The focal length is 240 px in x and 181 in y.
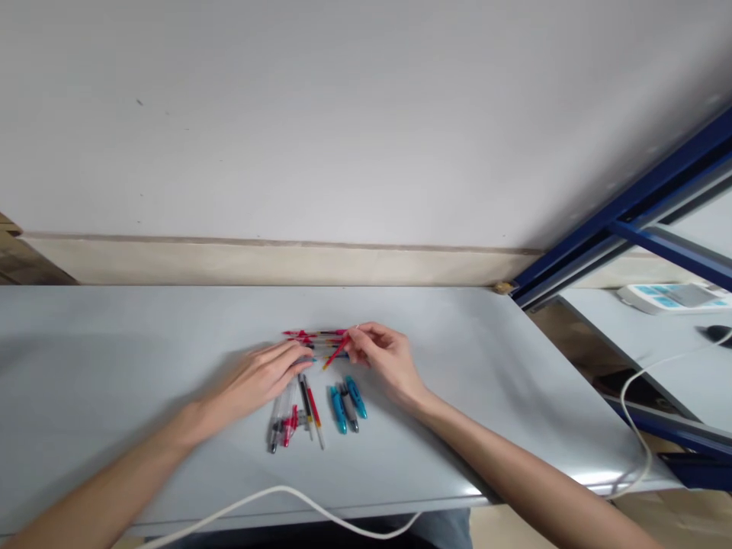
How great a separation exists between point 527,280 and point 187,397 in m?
0.635

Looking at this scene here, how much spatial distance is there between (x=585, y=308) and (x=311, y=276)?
23.86 inches

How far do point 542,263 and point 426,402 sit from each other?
412 millimetres

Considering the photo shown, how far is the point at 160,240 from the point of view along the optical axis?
14.51 inches

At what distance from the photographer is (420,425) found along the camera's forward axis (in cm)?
30.9

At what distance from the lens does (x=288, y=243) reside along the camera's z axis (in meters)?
0.414

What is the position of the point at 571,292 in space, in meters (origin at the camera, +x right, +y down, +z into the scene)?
(0.439, 0.050, 0.601)

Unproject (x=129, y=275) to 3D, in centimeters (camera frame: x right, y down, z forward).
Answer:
(-47.2, 0.3, 41.7)

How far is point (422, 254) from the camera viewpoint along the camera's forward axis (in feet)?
1.578

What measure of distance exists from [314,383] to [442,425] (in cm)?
16.6

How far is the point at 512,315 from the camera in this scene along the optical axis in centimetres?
53.4

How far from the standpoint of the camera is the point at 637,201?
1.308 feet

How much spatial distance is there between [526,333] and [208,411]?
54.1 cm

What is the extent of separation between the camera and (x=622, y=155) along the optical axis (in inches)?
14.67

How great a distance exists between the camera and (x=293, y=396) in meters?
0.319

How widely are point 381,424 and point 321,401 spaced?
83mm

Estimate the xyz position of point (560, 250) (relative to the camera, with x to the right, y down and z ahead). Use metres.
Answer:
(0.345, -0.059, 0.495)

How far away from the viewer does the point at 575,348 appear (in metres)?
1.151
